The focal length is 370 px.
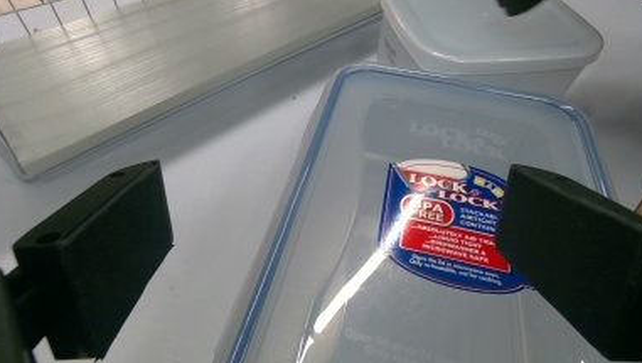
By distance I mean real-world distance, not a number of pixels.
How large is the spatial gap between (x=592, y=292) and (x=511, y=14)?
209 mm

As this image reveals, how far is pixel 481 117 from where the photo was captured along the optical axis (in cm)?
17.4

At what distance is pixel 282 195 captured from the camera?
22.3 centimetres

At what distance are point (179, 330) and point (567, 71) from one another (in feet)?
0.87

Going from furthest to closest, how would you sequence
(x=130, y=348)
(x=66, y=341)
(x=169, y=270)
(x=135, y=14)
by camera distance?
(x=135, y=14), (x=169, y=270), (x=130, y=348), (x=66, y=341)

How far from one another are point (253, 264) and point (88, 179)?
0.12 m

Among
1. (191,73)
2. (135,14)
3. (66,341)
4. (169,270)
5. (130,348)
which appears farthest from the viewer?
(135,14)

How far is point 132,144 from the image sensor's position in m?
0.24

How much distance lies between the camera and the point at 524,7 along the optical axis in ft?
0.72

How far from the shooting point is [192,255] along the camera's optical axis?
193mm

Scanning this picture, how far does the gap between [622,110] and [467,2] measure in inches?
6.34

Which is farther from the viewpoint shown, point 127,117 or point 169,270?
point 127,117

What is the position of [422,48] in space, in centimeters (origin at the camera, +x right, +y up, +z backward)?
(6.1, 8.0, -22.3)

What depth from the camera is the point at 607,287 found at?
6.9 cm

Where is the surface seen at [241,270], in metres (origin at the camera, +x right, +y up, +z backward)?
(-0.042, -0.047, -0.189)

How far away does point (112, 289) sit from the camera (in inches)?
2.75

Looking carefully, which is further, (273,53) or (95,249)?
(273,53)

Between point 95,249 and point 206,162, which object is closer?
point 95,249

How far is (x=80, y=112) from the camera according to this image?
24.1cm

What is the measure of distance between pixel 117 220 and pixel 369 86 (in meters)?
0.14

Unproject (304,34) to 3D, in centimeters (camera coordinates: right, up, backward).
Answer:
(-1.5, 12.6, -31.5)

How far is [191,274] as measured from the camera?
0.611 feet

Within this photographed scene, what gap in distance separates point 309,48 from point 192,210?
0.613ft
